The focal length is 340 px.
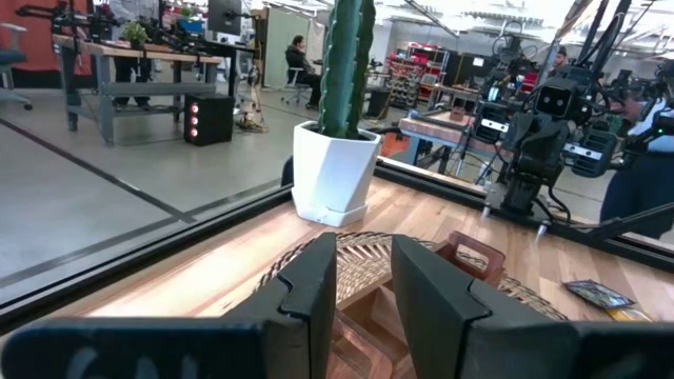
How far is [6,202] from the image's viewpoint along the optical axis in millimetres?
1970

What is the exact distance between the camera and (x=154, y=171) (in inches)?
107.58

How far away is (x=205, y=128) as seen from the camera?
354.0 centimetres

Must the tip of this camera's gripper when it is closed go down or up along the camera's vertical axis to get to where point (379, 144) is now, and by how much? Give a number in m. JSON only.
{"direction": "up", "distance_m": 0.091}

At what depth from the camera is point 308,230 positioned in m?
0.506

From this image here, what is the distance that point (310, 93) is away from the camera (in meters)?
5.264

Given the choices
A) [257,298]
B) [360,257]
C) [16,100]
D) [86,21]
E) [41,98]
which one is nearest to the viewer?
[257,298]

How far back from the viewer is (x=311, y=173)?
52.7cm

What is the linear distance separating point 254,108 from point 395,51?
204.8cm

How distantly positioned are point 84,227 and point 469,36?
4403mm

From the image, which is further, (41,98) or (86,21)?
(41,98)

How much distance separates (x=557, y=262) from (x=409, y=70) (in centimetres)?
424.5

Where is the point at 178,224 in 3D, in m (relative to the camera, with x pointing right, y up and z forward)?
(-0.973, -0.198, 2.054)

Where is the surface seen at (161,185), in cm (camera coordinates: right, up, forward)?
(-132.0, 4.7, 251.9)

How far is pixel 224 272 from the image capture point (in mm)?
388

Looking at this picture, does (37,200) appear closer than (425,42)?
Yes

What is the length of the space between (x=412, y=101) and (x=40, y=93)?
15.210 feet

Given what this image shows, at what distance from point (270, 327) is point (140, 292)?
0.371 meters

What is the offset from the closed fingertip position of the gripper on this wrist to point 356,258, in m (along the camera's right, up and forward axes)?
(0.012, -0.068, 0.339)

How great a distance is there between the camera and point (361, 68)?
49.3 centimetres

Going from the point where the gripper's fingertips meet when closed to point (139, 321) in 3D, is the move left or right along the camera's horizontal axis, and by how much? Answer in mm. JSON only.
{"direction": "left", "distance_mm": 31}

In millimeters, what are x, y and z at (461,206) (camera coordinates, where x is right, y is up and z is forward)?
(246, -30, 684)

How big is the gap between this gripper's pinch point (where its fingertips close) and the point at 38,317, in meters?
0.340

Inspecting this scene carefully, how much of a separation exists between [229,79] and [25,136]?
195.4cm

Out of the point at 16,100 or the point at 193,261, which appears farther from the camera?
the point at 16,100

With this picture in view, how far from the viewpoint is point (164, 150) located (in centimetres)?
320.0

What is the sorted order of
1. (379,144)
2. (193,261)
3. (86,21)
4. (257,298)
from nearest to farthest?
1. (257,298)
2. (193,261)
3. (379,144)
4. (86,21)
